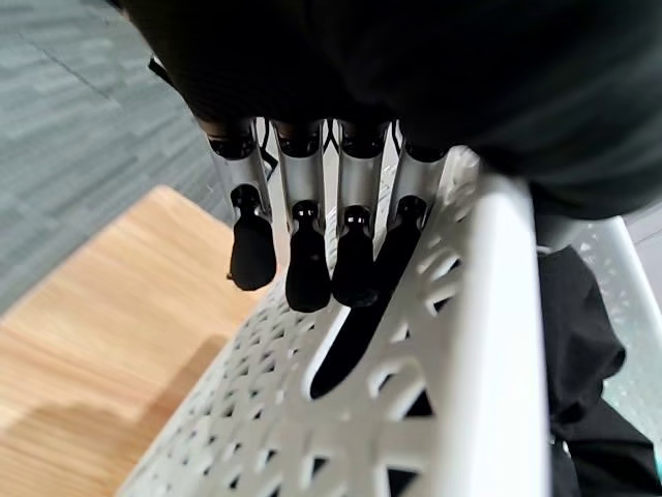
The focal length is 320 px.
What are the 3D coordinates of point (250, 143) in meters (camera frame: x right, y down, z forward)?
(-0.029, -0.041, 0.108)

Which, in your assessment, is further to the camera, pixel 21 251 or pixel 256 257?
pixel 21 251

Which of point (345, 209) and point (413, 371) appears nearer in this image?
point (413, 371)

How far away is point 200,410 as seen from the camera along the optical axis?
17.3 centimetres

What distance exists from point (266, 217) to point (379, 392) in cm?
8.2

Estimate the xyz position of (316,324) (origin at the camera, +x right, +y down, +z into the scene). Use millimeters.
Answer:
(-9, 24, 134)

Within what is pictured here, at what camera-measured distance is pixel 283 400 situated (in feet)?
0.371

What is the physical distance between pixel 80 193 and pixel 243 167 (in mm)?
1065

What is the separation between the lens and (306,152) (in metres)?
0.111

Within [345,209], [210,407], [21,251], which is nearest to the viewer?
[345,209]

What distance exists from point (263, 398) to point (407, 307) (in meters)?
0.080

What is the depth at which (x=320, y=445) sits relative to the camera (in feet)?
0.246

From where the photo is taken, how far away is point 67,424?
233mm

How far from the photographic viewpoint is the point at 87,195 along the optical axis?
0.917 meters

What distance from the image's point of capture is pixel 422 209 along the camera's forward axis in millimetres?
105

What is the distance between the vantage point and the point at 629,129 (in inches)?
1.88

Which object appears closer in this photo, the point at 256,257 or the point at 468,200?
the point at 468,200

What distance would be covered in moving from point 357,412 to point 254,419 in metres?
0.066

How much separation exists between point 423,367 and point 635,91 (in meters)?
0.052

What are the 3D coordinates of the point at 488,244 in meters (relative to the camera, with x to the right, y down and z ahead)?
(0.030, -0.004, 0.064)

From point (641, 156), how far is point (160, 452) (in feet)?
0.715

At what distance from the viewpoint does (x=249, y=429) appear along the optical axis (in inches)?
4.62

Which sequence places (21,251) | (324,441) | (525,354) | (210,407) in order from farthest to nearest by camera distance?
(21,251)
(210,407)
(324,441)
(525,354)
